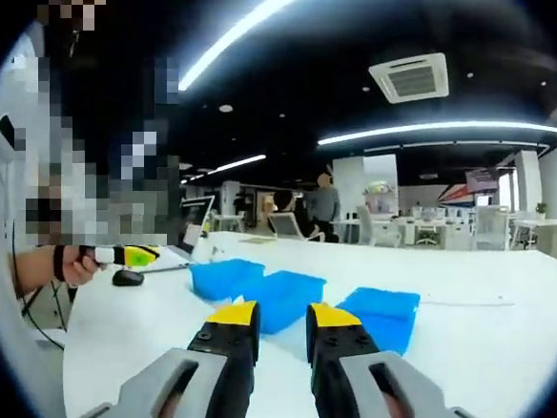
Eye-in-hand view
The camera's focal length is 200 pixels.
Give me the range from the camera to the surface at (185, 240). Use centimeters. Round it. Roughly 72cm
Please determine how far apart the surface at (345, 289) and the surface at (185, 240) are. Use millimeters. Roughly 595mm
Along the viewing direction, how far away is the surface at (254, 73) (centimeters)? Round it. Roughly 213cm
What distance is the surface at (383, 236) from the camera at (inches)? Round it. Roughly 88in
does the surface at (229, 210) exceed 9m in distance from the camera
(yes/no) No
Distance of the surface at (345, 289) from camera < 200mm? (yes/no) No
